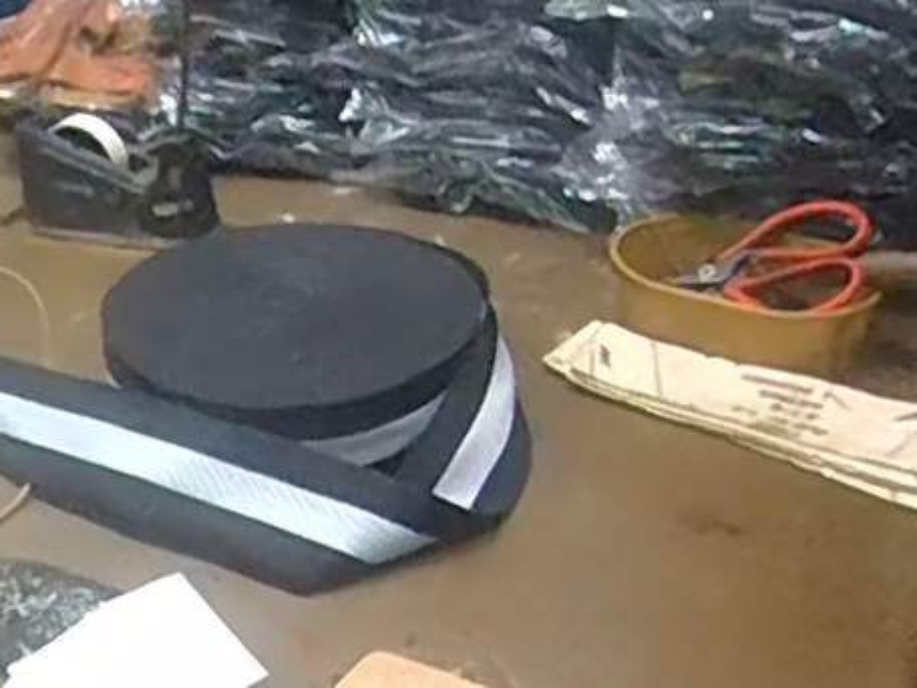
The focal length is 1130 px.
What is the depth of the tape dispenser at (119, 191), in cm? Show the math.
Edge pixels: (18, 167), (214, 195)
Physical size ≈ 19.6 cm
Size in the image = √((214 − 18)² + (195 − 167)²) = 198 px
Depth = focal length × physical size / size in the image = 1130 × 19.6 / 198 = 111.9 cm
